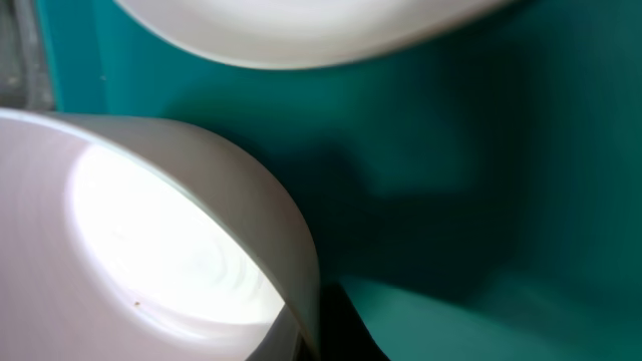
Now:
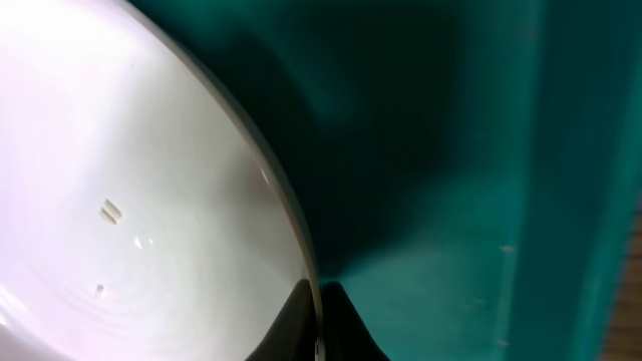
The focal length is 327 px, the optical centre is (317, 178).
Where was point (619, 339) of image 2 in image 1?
out of view
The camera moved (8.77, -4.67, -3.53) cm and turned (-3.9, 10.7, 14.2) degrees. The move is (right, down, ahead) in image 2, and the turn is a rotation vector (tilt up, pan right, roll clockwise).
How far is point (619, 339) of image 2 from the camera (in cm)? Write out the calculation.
Same point in image 1: out of view, so can't triangulate
Depth by eye ~ 9.8 cm
